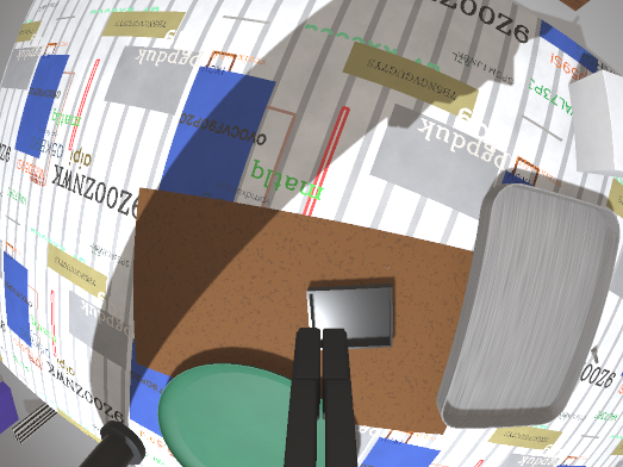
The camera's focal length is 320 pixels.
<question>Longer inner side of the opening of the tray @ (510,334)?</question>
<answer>28.0cm.</answer>
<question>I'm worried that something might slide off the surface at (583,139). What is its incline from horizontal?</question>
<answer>90 degrees.</answer>
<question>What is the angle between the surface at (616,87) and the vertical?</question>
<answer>90 degrees.</answer>
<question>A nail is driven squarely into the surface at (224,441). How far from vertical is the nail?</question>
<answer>0 degrees.</answer>
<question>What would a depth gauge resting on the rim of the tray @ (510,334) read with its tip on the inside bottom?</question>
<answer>2.6cm.</answer>
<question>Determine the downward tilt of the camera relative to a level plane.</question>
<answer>80 degrees.</answer>
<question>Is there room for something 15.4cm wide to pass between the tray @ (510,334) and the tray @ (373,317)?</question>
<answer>No.</answer>
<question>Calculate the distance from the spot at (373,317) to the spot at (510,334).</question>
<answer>16.6cm.</answer>
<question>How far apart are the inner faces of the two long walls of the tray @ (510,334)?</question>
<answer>18.6cm.</answer>
